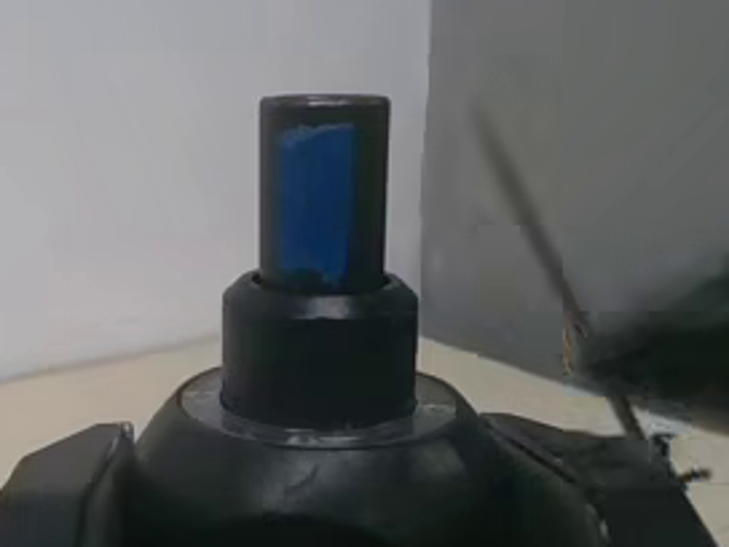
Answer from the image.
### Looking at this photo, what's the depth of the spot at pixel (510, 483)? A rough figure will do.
The camera is 9 cm from the spot at pixel (510, 483).

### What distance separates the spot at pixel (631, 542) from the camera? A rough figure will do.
The camera is 7 cm from the spot at pixel (631, 542).

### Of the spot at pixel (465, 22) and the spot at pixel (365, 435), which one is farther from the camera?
Farther: the spot at pixel (465, 22)

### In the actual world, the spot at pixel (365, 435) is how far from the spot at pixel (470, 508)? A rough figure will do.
Around 1 cm.

